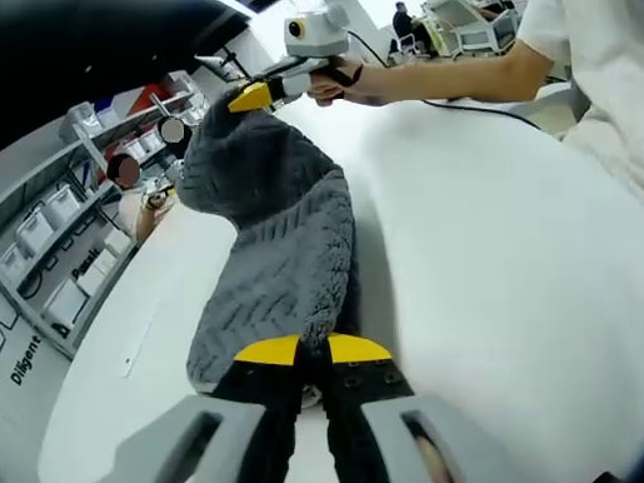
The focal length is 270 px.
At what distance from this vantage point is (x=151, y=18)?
2.108 m

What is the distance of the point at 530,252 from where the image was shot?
124 mm

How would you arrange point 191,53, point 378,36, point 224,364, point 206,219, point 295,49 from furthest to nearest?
point 378,36 → point 191,53 → point 206,219 → point 295,49 → point 224,364

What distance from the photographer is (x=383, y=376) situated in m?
0.080

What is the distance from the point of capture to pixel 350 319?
17.4 cm

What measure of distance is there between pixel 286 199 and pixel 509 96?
32.2cm

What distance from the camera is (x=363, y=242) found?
22.6 centimetres

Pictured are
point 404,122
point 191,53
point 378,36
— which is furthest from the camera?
point 378,36

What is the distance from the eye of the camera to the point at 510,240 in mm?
139

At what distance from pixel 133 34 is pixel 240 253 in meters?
4.259

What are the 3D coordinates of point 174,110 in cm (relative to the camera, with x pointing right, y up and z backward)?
(-265.2, 231.2, -378.1)

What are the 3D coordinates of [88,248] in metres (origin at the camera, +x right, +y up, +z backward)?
(-2.444, -0.141, -1.963)

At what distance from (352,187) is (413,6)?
635.9 centimetres

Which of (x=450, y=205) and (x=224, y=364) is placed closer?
(x=224, y=364)

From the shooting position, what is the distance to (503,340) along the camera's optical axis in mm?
104

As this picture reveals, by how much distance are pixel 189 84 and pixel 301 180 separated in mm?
5252

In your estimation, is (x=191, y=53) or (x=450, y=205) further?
(x=191, y=53)

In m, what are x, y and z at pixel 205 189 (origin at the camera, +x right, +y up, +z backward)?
(-0.135, 0.059, -0.282)

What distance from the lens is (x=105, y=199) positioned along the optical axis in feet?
7.382

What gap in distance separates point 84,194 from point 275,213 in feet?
10.138

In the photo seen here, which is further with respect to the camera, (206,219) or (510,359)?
(206,219)

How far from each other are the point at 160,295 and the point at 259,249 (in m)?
0.295

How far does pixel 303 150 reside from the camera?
266 millimetres
